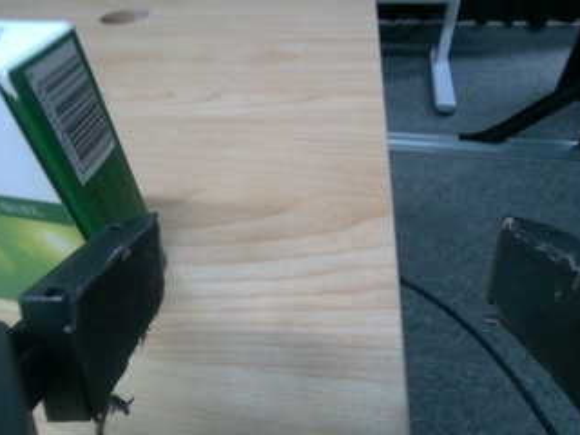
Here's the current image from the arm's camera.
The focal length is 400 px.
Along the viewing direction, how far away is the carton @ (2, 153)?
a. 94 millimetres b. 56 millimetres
a
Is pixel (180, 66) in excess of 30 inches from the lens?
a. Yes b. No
b
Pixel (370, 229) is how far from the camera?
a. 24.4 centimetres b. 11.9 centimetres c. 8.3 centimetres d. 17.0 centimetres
d
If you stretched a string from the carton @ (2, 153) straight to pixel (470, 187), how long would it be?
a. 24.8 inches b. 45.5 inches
b
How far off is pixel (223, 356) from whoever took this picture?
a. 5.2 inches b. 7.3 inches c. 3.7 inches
a
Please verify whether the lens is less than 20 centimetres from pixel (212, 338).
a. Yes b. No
a
